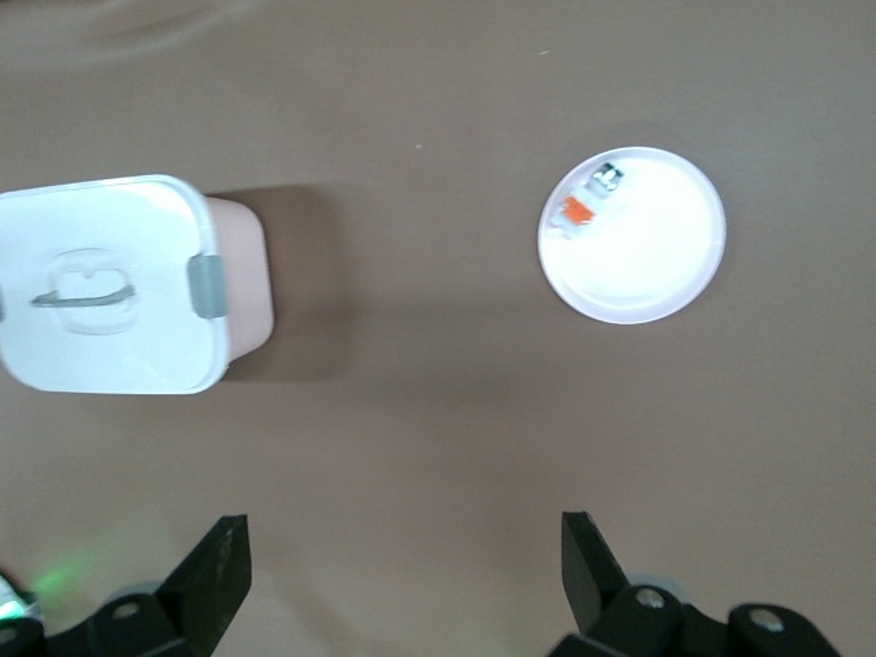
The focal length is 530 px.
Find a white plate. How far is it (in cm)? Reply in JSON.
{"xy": [649, 252], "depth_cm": 56.4}
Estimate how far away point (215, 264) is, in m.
0.548
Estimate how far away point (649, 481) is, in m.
0.612
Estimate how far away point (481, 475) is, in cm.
67.0
